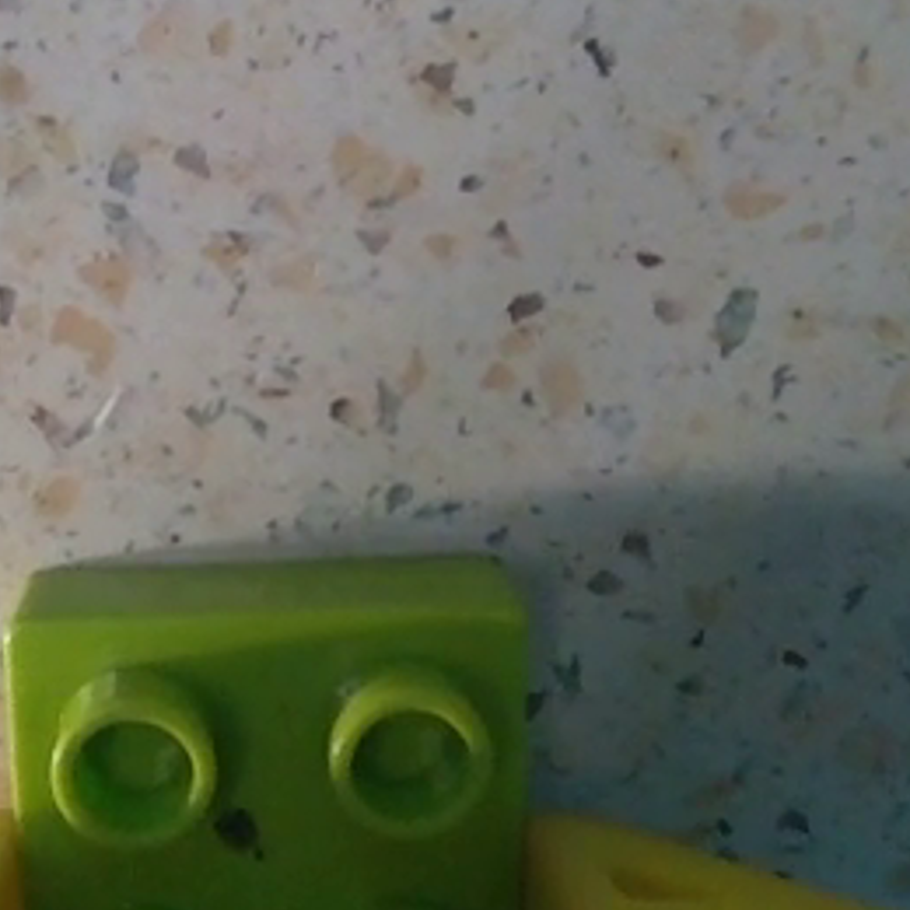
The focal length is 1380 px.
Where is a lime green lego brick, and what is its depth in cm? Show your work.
Position in the image: (267, 754)
Edge pixels: (26, 878), (519, 878)
Size in pixels = 519 - 26 = 493 px
Actual size ≈ 3.0 cm
Distance from the camera = focal length * actual size / size in pixels = 1380 * 3.0 / 493 = 8.4 cm
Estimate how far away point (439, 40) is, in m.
0.086
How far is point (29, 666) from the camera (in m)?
0.083
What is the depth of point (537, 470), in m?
0.091
